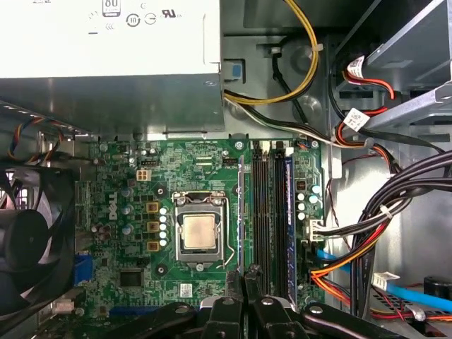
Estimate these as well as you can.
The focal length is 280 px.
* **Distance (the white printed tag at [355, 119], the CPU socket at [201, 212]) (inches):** 6.0
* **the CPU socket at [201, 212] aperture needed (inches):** 1.9
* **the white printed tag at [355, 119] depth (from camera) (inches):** 7.8
